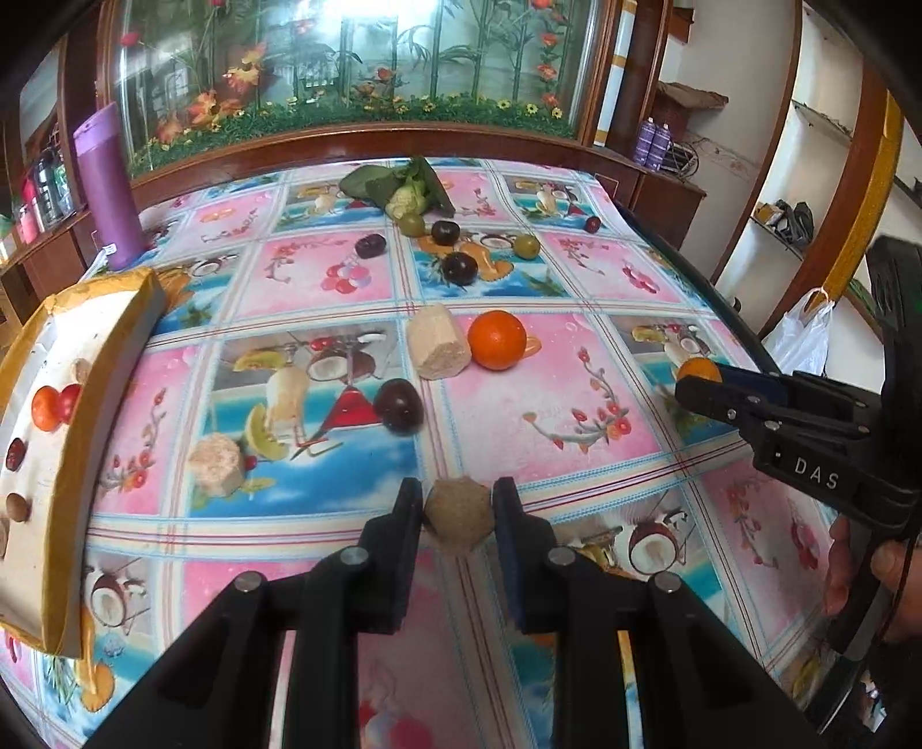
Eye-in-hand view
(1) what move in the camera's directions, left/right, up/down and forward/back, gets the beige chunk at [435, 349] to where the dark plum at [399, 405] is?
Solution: 0.6 inches left; 1.1 inches down; 0.7 inches back.
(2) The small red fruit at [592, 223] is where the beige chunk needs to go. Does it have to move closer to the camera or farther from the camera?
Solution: Farther.
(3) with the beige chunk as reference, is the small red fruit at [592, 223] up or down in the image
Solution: Up.
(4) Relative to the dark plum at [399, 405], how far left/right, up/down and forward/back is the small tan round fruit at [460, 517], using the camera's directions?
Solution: 1.1 inches right; 1.3 inches down; 2.4 inches back.
